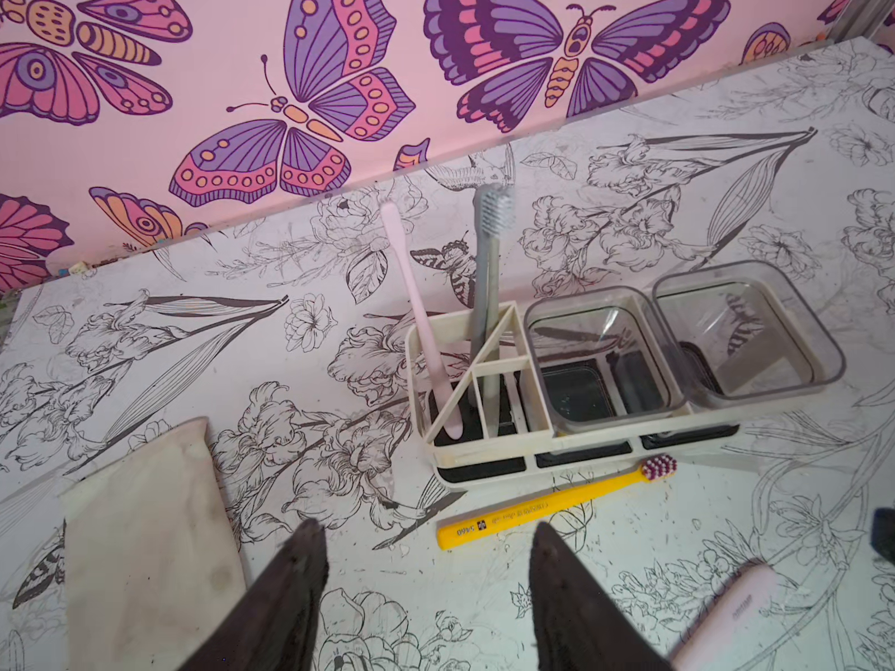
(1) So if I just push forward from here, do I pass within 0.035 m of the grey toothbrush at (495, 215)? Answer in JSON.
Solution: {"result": false}
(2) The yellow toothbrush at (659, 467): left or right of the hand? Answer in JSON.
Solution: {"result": "right"}
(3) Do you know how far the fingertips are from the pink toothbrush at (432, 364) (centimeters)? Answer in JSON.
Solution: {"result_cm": 13}
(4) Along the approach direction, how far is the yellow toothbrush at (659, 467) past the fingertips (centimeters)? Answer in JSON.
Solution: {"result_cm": 13}
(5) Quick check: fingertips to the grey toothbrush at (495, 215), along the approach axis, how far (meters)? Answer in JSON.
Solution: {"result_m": 0.12}
